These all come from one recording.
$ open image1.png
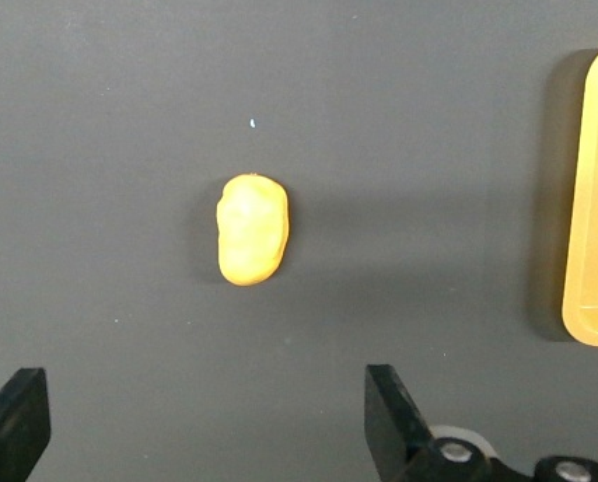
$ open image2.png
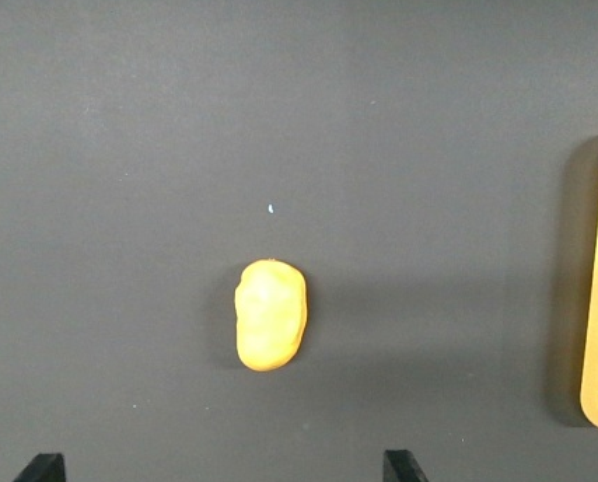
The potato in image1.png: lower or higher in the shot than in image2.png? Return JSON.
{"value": "higher"}

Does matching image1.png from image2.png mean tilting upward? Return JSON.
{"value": "no"}

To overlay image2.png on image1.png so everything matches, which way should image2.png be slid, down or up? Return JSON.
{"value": "up"}

